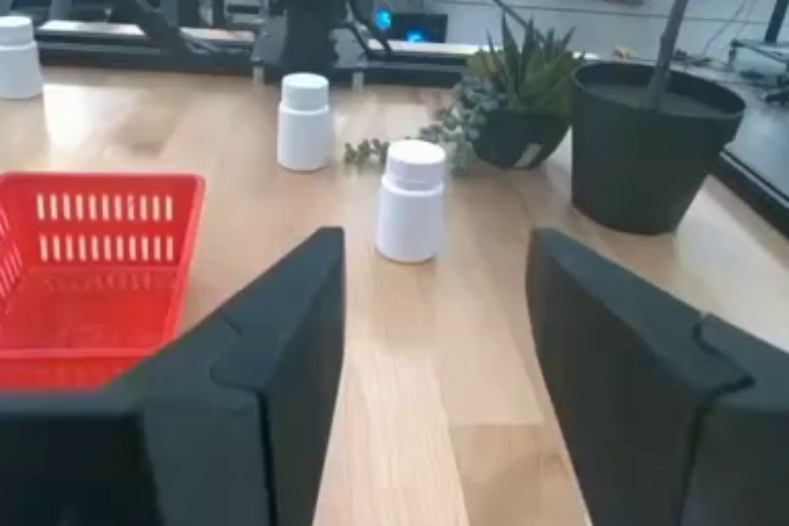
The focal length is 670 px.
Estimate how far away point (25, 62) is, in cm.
60.2
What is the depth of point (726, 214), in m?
0.521
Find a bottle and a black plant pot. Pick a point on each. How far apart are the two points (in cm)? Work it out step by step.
Bottle: pixel (411, 200), depth ~ 40.6 cm
Black plant pot: pixel (652, 144), depth ~ 44.4 cm
Gap in the image plane ~ 16.7 cm
Depth gap = 44.4 - 40.6 = 3.8 cm
Total distance = sqrt(gap in the image plane**2 + depth gap**2) = sqrt(16.7**2 + 3.8**2) = 17.1 cm
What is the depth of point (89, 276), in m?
0.376
